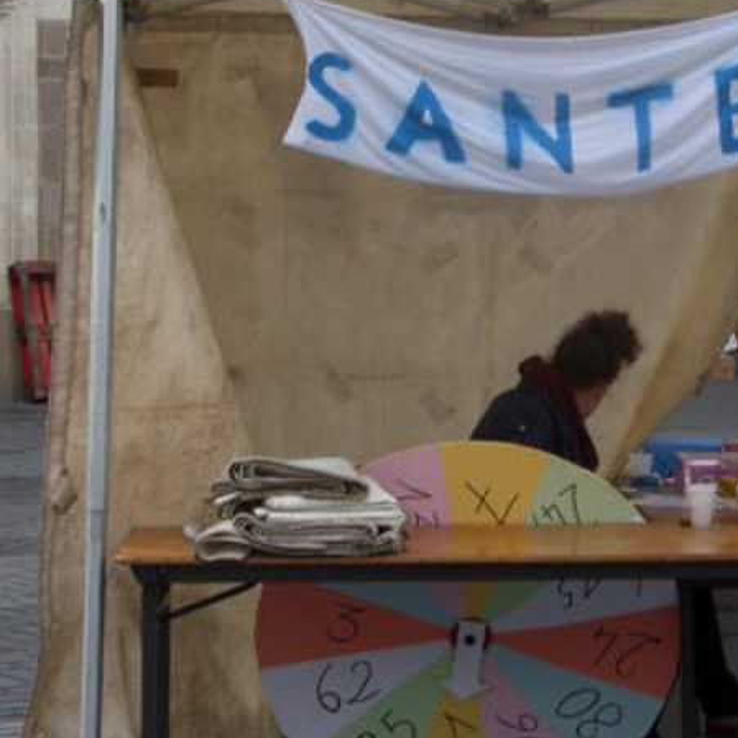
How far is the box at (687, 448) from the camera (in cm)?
960.0
